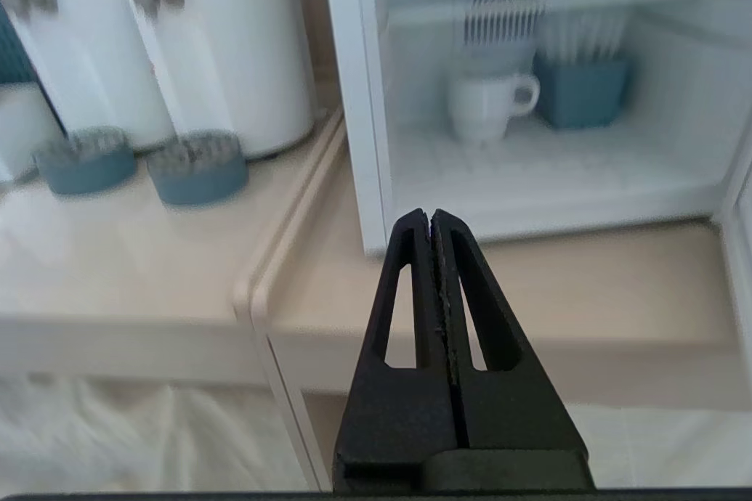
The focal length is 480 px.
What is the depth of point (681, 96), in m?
0.467
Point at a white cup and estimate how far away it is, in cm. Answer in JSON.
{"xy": [487, 105], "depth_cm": 50.7}
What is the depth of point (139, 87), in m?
0.683
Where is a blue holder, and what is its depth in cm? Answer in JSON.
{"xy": [581, 91], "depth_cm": 52.0}
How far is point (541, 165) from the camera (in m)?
0.496
